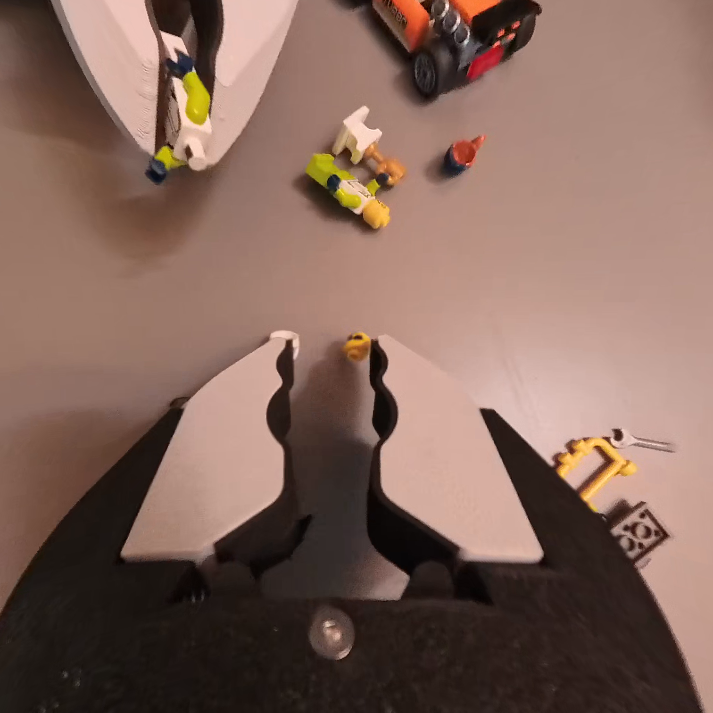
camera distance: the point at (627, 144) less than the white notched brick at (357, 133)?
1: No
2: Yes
1
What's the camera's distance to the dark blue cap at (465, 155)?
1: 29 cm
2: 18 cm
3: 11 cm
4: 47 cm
2
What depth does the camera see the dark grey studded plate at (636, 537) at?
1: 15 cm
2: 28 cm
1
